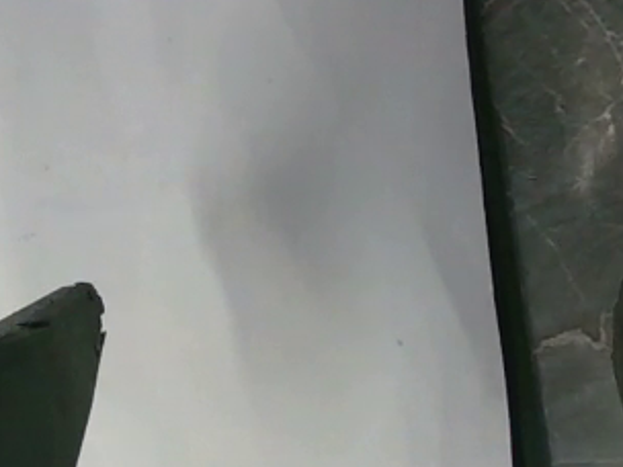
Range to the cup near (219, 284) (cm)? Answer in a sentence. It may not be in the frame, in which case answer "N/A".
N/A
Give a pixel on the sheet, and its distance along the optical axis in cm. It may not be in the frame, in which case answer "N/A".
(113, 160), 18.7 cm
Find the depth of pixel (494, 9). Answer in cm. Answer in a sentence.
The scene depth at pixel (494, 9) is 16.3 cm.
